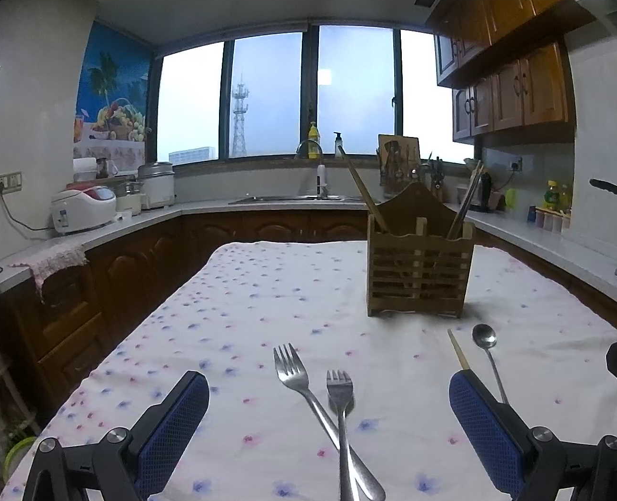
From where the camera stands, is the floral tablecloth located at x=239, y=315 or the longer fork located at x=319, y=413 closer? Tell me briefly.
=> Going with the longer fork.
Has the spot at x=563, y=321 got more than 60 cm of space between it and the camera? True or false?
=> false
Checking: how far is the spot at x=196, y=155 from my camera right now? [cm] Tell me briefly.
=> 214.4 cm from the camera.
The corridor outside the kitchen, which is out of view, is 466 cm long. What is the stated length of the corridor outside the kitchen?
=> The stated length of the corridor is 466 cm.
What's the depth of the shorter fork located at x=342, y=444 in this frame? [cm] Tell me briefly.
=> I'd estimate 18.6 cm.
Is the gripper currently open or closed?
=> The gripper is open.
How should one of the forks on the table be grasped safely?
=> It should be grasped by its handle, keeping the gripper clear of the tines.
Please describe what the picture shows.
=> The picture shows a kitchen with wooden cabinets and wide windows, where metal cutlery and a slatted wooden holder rest on a table covered with a spotted white cloth, viewed from behind a two-fingered gripper.
